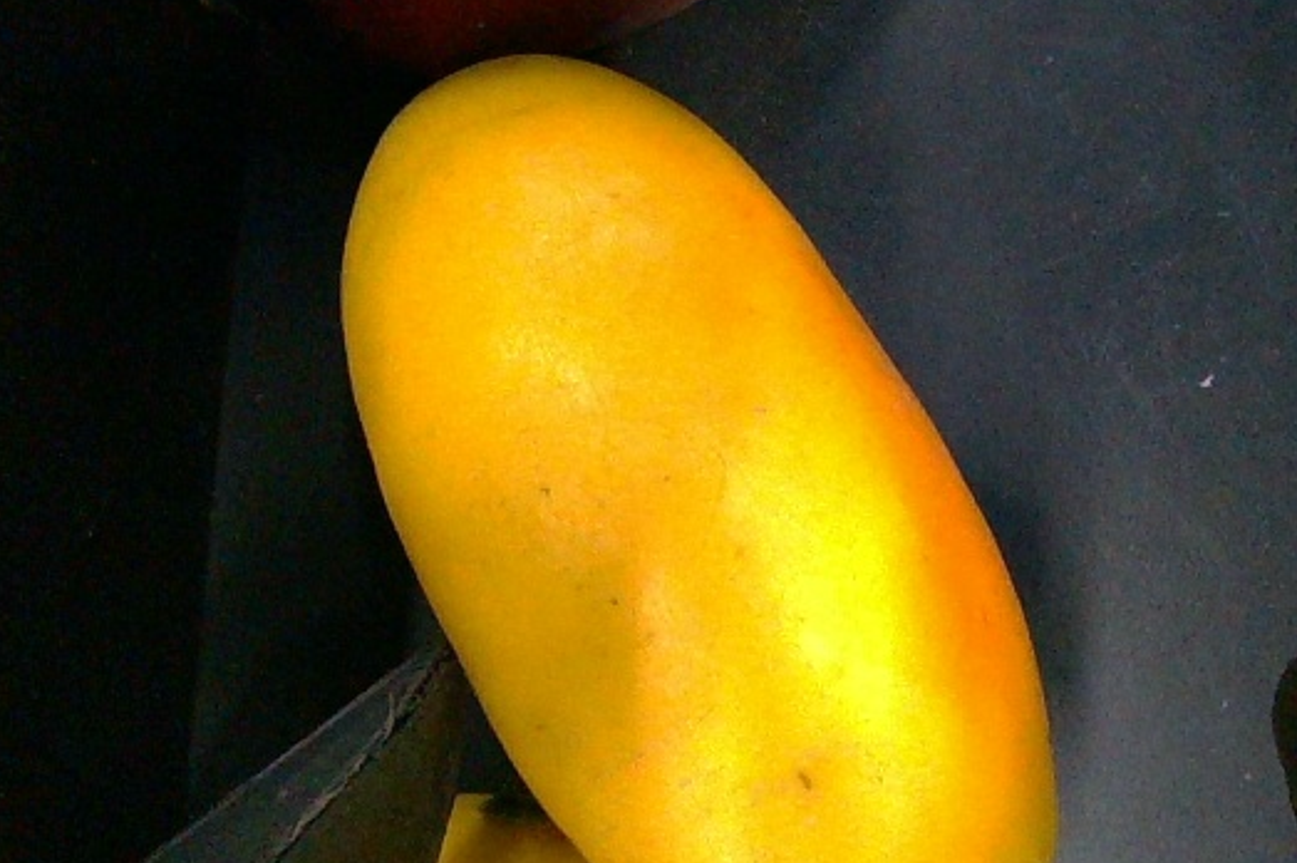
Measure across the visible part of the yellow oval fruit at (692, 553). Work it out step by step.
Real size ≈ 5.4 cm
Edge pixels: (470, 670), (933, 427)
Size in the image = √((933 - 470)² + (670 - 427)²) = 523 px
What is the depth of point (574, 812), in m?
0.097
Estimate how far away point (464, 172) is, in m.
0.098
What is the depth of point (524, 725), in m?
0.098
